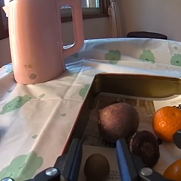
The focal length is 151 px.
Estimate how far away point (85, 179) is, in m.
0.136
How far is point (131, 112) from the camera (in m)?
0.159
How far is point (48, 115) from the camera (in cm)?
22.7
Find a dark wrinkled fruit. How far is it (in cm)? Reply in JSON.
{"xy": [144, 149], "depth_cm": 13.8}
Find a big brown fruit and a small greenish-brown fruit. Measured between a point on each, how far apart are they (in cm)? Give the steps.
Big brown fruit: at (118, 120), depth ≈ 15.1 cm
Small greenish-brown fruit: at (96, 167), depth ≈ 12.8 cm
Offset in the image plane ≈ 4.7 cm
Depth offset = 15.1 - 12.8 = 2.3 cm
Distance = √(offset in the image plane² + depth offset²) = √(4.7² + 2.3²) = 5.2 cm
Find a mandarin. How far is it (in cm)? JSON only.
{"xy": [169, 123], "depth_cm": 15.5}
